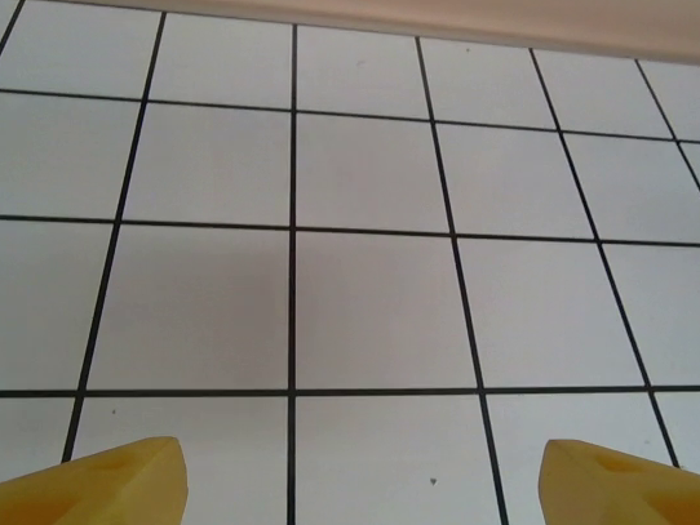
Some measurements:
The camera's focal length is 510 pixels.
Q: please estimate depth for the surface at (633, 303)
(in centimeters) Return JSON.
A: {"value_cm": 31.2}
Q: Give the 3D distance separating the surface at (211, 250) and the surface at (424, 466). (in centimeters) Return JSON.
A: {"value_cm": 16.3}
Q: Which one is less deep in the scene, the surface at (484, 45) or the surface at (211, 250)? Return JSON.
A: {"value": "surface at (211, 250)"}
Q: Say whether the surface at (568, 130) sits closer to the lens than the surface at (424, 466) does. Return JSON.
A: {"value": false}
